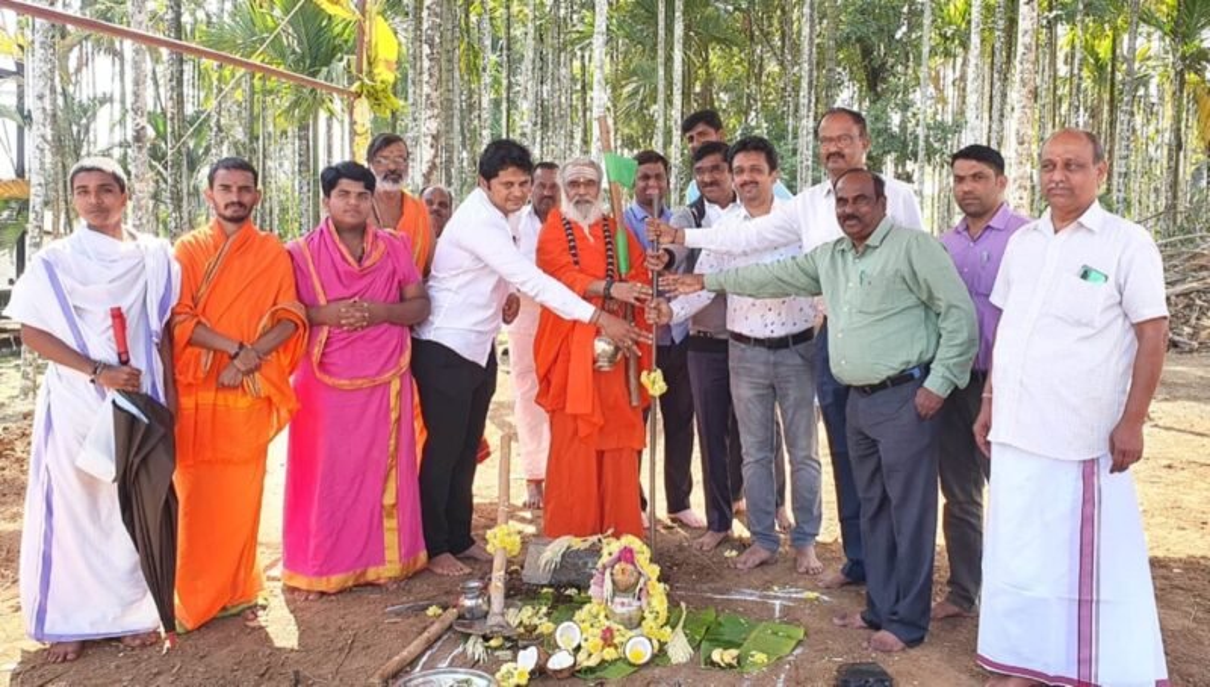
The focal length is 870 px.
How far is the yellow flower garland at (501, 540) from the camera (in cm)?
397.2
